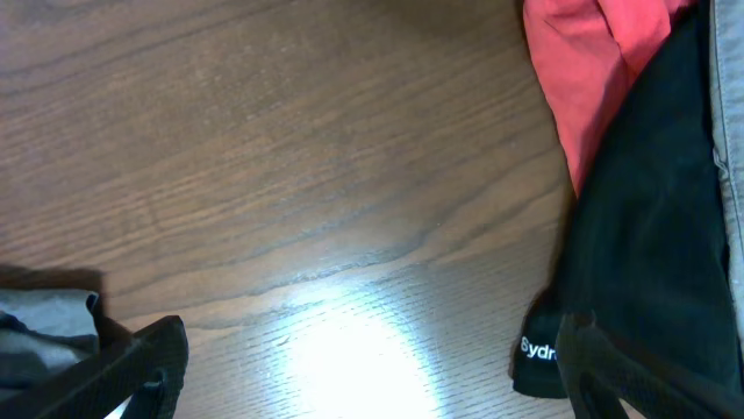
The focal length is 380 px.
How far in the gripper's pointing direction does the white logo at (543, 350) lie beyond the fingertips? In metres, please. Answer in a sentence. Along the tool axis, the white logo at (543, 350) sits beyond the tool tip by 0.117m.
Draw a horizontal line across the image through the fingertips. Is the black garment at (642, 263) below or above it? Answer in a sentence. The black garment at (642, 263) appears above the fingertips in the image.
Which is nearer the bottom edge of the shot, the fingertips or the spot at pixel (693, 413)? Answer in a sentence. The spot at pixel (693, 413) is closer to the bottom edge than the fingertips.
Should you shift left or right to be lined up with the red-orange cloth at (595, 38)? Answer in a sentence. For alignment with the red-orange cloth at (595, 38), the direction of travel is right.
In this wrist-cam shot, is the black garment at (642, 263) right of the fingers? yep
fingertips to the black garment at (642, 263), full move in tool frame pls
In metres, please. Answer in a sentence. In the end effector's own frame, reaching the black garment at (642, 263) takes a move of 0.169m to the right, 0.057m down and 0.126m forward.
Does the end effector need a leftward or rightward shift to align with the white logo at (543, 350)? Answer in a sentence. To bring the tool in line with the white logo at (543, 350), nudge it right.
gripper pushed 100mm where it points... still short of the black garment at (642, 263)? yep
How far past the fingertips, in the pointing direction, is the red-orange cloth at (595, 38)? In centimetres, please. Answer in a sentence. Ignoring sideways offset, the red-orange cloth at (595, 38) is ahead of the fingertips along the approach axis by 17.3cm.
